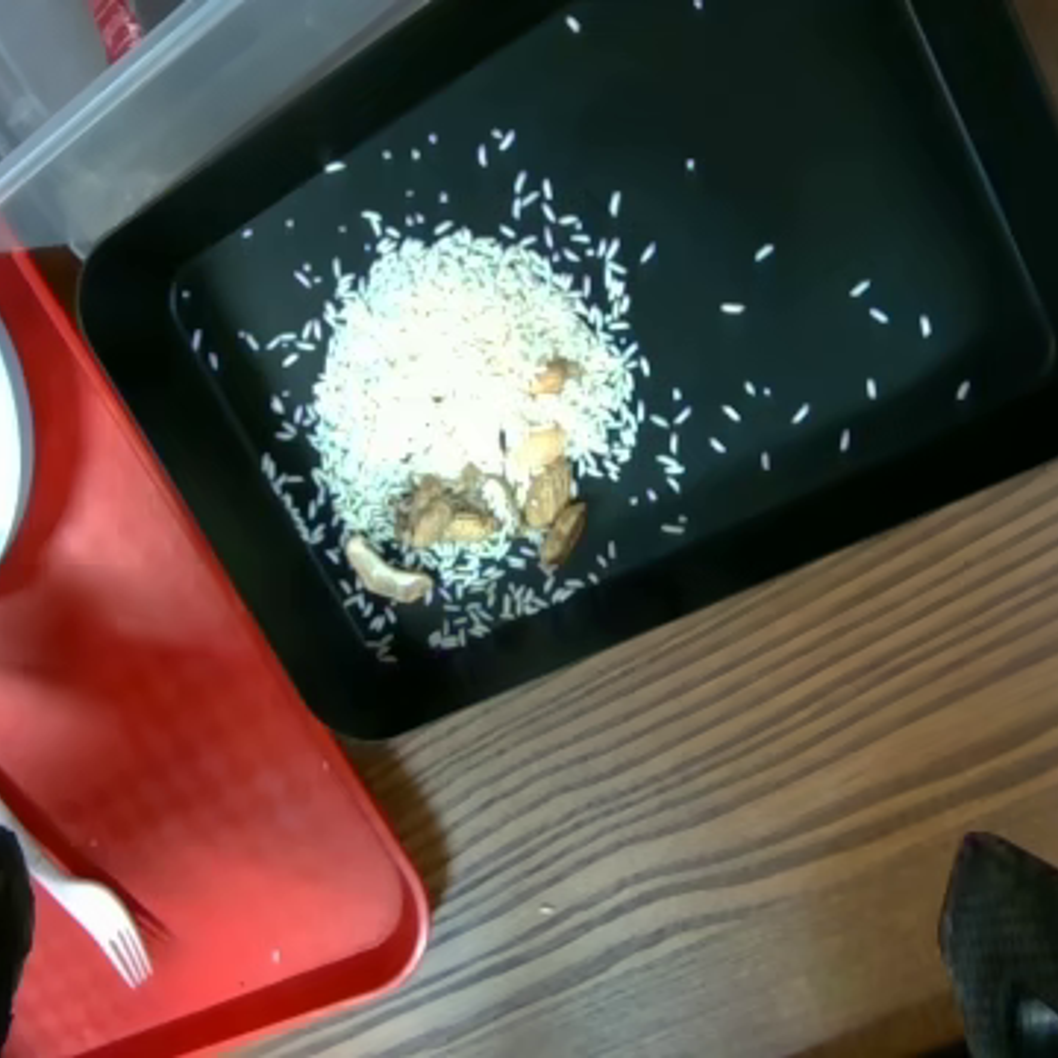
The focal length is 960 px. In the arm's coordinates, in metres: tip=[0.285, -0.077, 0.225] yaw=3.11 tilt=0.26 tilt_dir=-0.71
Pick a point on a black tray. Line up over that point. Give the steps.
Black tray: pixel (880, 265)
Where the gripper would land: (629, 451)
Offset right in the picture: about 0.071 m
Offset up in the picture: about 0.059 m
Picture right, in the arm's axes = (cos(yaw), sin(yaw)) = (cos(3.11), sin(3.11)) = (-1.000, 0.032)
Picture up, in the arm's axes = (-sin(yaw), cos(yaw)) = (-0.032, -1.000)
Move = offset right * picture right + offset up * picture up = 0.071 * (-1.000, 0.032) + 0.059 * (-0.032, -1.000) = (-0.073, -0.057) m
New position = tip + move = (0.285, -0.077) + (-0.073, -0.057) = (0.212, -0.134) m
Distance to move = sqrt((-0.073)^2 + (-0.057)^2) = 0.093 m
Lined up before moving (within 0.02 m)? 0.093 >= 0.02, so no
